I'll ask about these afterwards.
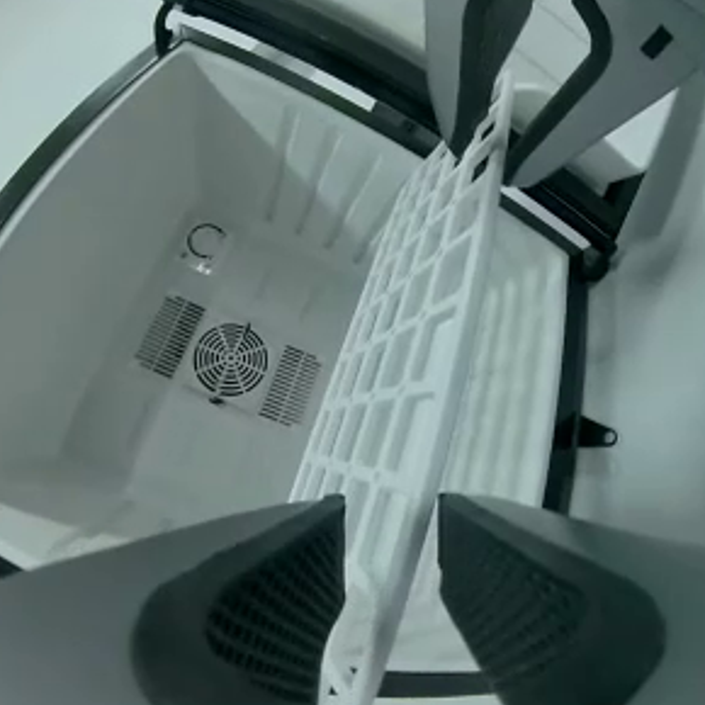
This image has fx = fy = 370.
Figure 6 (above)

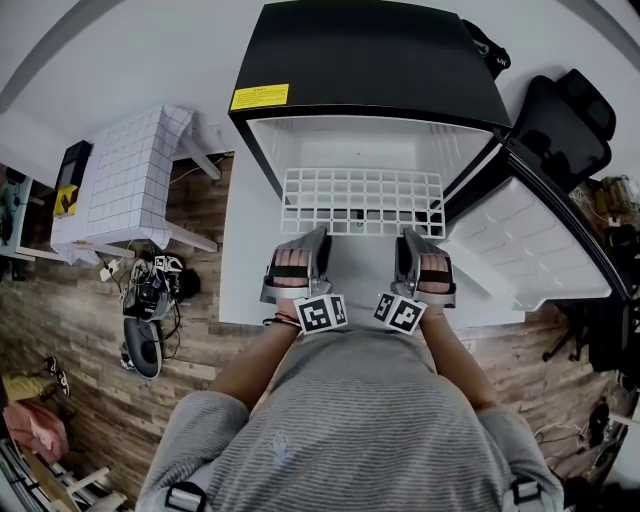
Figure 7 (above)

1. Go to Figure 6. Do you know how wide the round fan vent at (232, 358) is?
3.1 inches.
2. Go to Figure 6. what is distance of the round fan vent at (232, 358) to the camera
15.1 inches.
